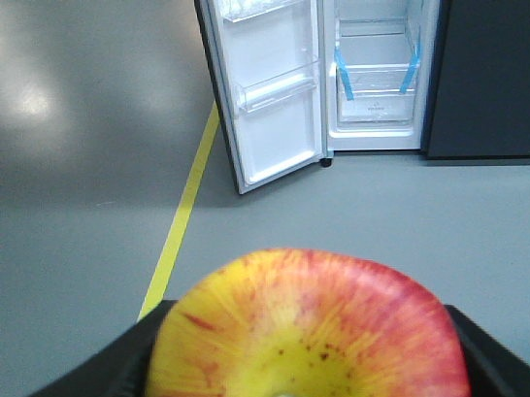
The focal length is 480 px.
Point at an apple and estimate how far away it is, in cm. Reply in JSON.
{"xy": [303, 356], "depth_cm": 8.9}
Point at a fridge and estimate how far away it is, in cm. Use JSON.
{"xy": [315, 78], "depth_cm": 157.3}
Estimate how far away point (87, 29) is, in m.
3.010
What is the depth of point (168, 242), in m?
1.646
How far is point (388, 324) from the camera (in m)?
0.090
